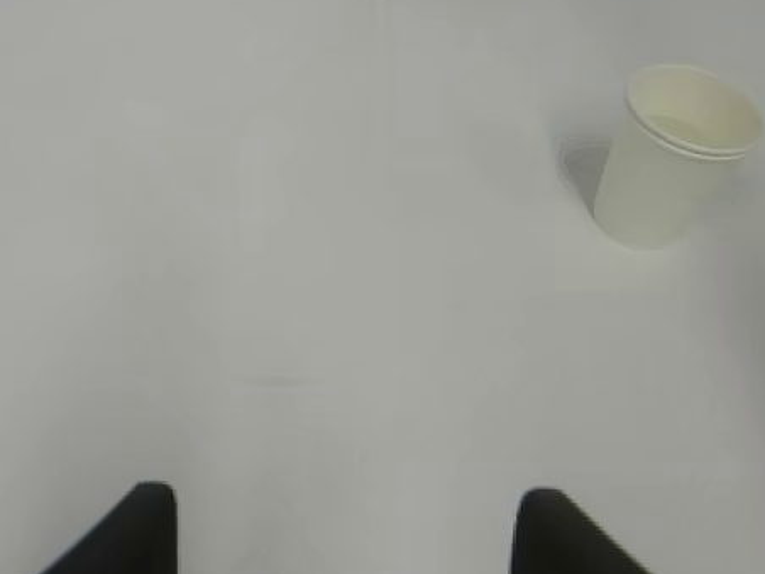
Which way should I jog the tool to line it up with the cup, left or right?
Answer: Right
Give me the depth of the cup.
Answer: 0.486 m
